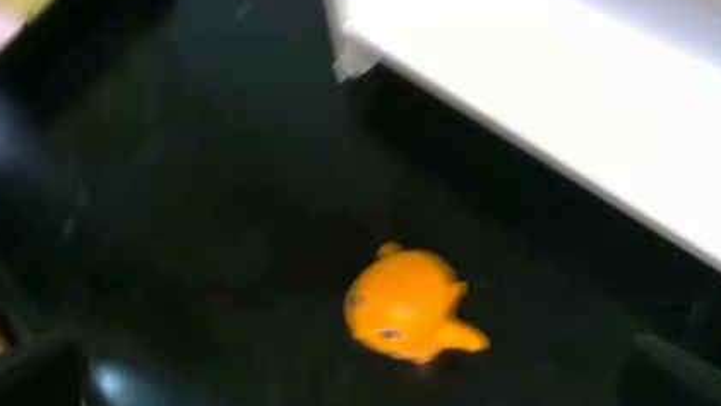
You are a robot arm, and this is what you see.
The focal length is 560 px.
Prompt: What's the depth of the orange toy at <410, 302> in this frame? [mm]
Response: 352 mm

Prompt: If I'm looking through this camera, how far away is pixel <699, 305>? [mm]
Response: 459 mm

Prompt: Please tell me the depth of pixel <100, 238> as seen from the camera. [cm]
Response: 52.0 cm

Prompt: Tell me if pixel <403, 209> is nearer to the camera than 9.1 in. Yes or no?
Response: No

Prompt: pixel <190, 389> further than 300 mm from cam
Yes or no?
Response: Yes

